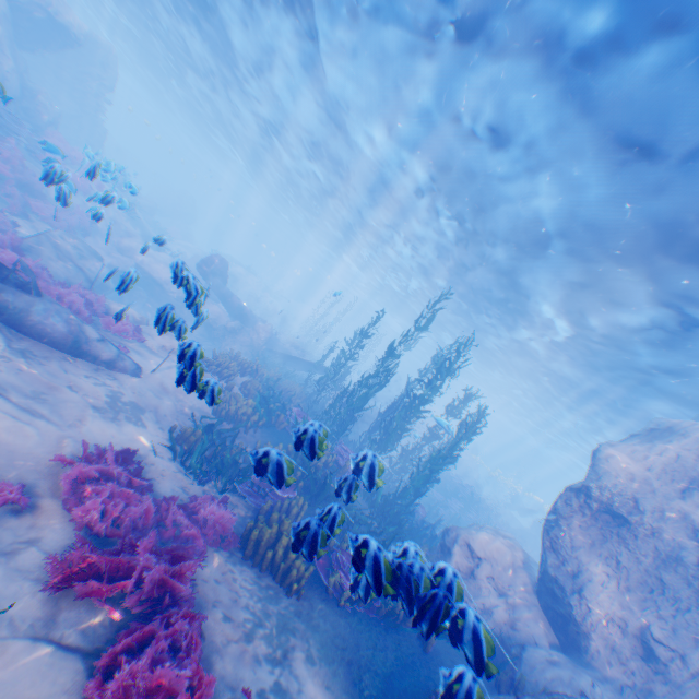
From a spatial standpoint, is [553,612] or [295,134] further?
[295,134]

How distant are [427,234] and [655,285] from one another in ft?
39.3

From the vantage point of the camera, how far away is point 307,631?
563 centimetres

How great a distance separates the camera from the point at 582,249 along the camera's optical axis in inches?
498

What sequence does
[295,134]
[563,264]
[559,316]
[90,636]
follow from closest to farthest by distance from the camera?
[90,636] → [563,264] → [559,316] → [295,134]

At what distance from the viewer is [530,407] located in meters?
40.6

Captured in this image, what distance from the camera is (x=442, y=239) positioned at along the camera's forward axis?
66.3 ft

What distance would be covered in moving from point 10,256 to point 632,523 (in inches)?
707

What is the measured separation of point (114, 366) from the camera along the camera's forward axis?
30.9 ft

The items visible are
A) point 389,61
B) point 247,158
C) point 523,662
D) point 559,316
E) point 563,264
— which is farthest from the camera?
point 247,158

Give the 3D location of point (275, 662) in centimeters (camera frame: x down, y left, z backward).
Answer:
(428, 101, -478)

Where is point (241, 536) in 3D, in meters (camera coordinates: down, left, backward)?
(3.75, 2.16, -7.00)

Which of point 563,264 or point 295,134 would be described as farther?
point 295,134

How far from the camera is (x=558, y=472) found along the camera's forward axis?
71.9 metres

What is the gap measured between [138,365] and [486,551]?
11418 millimetres

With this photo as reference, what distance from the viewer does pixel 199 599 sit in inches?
199

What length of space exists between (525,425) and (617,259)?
1848 inches

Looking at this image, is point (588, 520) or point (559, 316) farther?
point (559, 316)

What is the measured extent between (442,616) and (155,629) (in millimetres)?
3275

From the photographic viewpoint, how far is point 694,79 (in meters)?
6.64

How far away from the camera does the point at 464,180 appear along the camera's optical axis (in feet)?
46.6

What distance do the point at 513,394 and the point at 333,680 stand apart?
134ft

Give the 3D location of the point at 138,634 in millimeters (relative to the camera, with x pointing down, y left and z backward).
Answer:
(3135, 2329, -3852)
